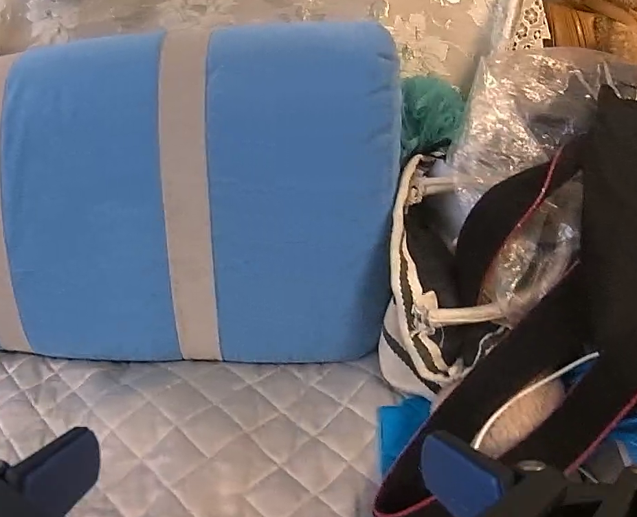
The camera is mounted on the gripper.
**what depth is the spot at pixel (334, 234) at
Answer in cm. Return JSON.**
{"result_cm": 46.1}

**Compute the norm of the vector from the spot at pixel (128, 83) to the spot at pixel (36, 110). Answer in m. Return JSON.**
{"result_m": 0.096}

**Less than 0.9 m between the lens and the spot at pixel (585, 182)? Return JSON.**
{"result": true}

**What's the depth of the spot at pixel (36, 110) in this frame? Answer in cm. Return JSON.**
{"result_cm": 42.1}

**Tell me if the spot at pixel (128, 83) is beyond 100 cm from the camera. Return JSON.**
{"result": false}

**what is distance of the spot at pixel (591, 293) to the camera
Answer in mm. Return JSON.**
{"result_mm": 354}

